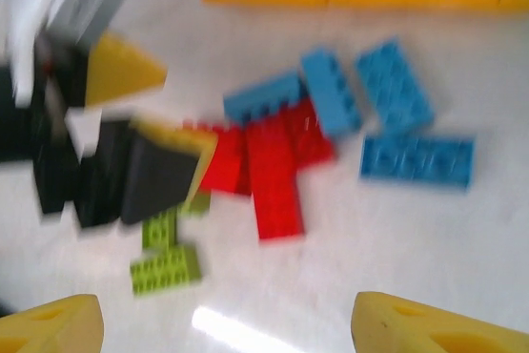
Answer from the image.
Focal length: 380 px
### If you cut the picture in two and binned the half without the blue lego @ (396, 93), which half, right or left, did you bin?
left

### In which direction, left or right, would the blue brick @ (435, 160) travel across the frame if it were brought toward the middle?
left

